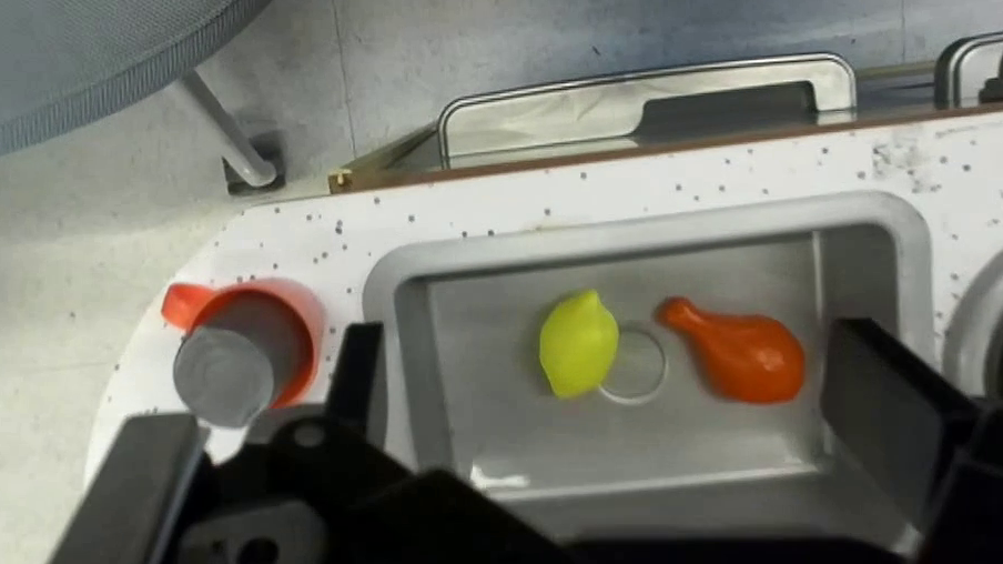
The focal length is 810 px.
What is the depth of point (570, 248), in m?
0.364
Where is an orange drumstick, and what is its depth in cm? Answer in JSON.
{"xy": [751, 356], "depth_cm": 39.8}
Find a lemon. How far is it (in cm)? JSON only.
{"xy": [577, 342], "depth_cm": 39.7}
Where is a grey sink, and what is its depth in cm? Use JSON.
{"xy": [628, 452], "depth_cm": 44.2}
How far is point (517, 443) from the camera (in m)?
0.445
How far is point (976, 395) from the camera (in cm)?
34.2
